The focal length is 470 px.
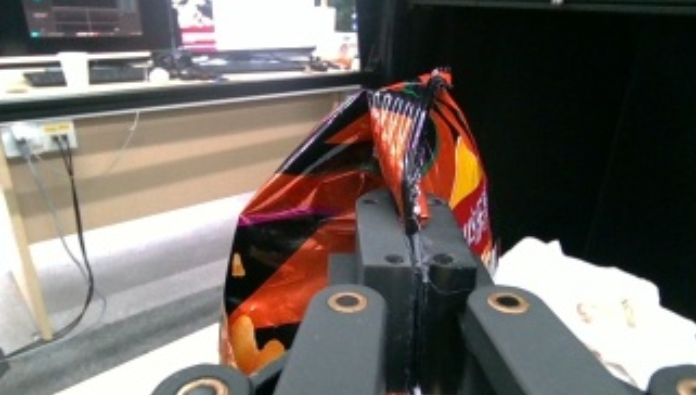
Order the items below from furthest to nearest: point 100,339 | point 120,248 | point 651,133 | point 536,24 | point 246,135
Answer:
point 120,248, point 246,135, point 100,339, point 536,24, point 651,133

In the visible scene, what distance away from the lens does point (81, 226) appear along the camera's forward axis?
55.07 inches

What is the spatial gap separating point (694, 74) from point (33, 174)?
166.9cm

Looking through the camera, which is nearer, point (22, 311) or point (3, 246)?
point (22, 311)

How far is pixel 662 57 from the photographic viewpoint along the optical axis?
42.84 inches

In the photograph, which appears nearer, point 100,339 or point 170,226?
point 100,339

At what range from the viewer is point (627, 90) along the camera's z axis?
1.16 metres

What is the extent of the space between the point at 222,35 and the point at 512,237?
1394 mm

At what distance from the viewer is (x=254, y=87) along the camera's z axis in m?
1.28

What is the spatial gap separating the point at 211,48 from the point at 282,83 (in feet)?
2.54

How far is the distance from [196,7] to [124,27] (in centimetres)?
29.5

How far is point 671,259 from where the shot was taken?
3.781 feet

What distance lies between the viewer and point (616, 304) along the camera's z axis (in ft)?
1.54

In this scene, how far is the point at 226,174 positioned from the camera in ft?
5.69

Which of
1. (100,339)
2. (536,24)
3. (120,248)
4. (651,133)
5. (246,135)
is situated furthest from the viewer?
(120,248)

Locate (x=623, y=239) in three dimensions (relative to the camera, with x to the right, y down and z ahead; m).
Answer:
(0.730, 0.112, 1.233)

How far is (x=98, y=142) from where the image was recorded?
54.54 inches

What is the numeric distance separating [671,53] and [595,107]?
0.20 meters

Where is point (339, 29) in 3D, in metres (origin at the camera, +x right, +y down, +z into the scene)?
(-0.042, -0.813, 2.324)

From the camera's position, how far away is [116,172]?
144.9cm

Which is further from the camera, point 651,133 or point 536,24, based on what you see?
point 536,24

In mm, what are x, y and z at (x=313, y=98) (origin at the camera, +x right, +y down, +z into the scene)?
(-139, -395, 1918)

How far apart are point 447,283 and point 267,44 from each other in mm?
2169
